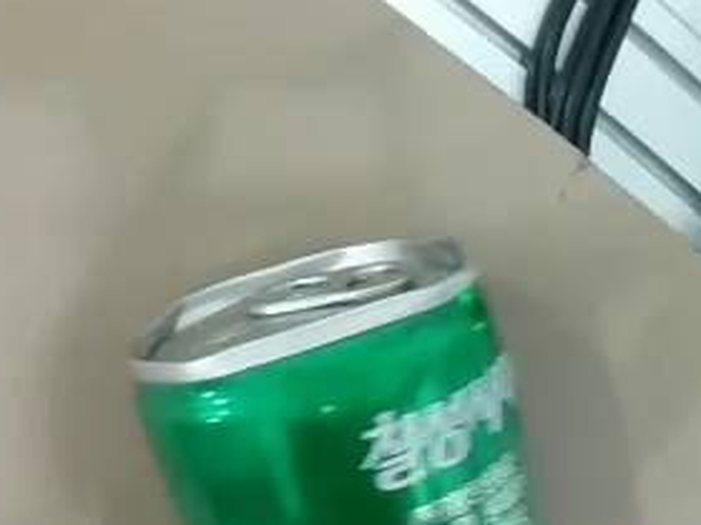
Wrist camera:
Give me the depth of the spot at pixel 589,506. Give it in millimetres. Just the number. 152
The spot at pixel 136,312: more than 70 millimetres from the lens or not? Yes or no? Yes.
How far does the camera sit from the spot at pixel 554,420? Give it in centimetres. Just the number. 14.8
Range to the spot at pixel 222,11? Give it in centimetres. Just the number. 12.8
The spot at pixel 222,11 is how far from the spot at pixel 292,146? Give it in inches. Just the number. 0.9
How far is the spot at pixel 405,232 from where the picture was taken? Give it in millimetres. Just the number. 139
